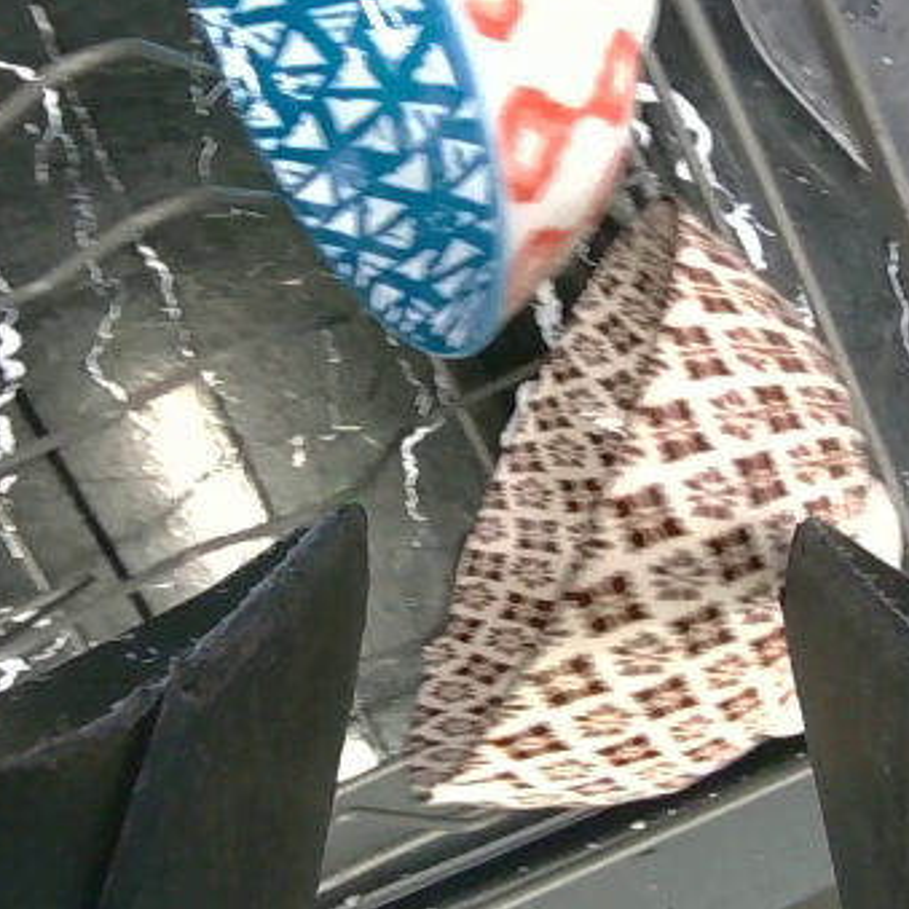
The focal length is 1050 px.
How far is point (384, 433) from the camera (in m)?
0.272
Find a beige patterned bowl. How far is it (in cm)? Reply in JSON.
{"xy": [610, 663], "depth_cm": 14.8}
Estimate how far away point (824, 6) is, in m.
0.262
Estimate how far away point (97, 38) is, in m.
0.252
